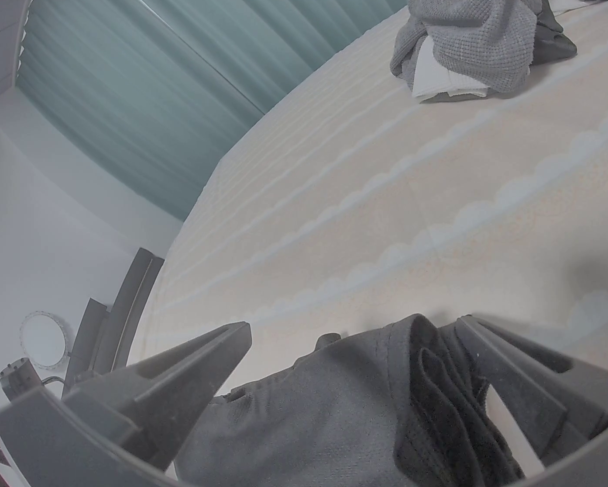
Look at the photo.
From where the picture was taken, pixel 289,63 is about one hundred six centimetres away.
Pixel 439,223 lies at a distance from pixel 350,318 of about eight centimetres.
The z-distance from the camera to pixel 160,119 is one hundred forty-two centimetres.
